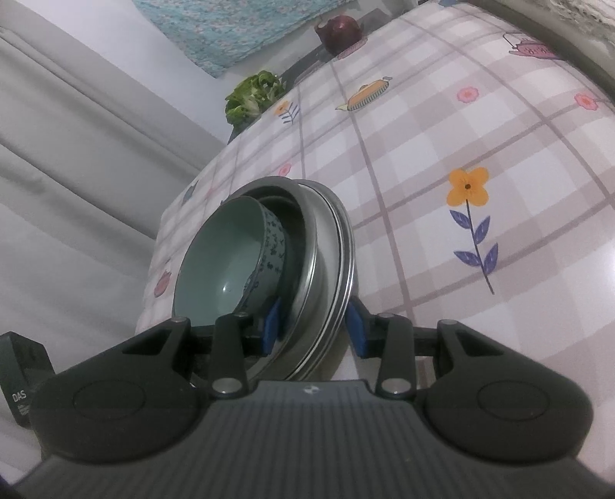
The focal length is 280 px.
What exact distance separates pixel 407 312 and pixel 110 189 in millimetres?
1601

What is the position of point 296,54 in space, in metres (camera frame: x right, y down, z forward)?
(-0.101, -1.290, 1.778)

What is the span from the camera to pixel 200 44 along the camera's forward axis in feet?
5.384

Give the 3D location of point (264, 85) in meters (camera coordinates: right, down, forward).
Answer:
(-0.114, -0.367, 0.636)

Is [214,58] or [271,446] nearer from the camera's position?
[271,446]

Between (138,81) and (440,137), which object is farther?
(138,81)

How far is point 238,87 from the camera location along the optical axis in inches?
25.07

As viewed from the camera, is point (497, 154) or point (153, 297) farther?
point (153, 297)

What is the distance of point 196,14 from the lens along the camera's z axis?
1441 millimetres

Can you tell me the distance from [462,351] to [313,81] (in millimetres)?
472

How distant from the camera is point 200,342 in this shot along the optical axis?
3.61 inches

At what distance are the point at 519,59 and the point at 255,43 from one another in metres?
1.986

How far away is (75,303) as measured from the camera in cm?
94.0

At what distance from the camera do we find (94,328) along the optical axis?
3.203 ft

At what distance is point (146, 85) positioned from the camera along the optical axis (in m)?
1.362

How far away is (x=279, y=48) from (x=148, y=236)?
1.530 metres

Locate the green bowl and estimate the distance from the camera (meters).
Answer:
(222,261), 0.218 meters

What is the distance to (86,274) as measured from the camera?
1025 millimetres

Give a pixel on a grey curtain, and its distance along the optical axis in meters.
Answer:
(76, 153), 1.119 meters
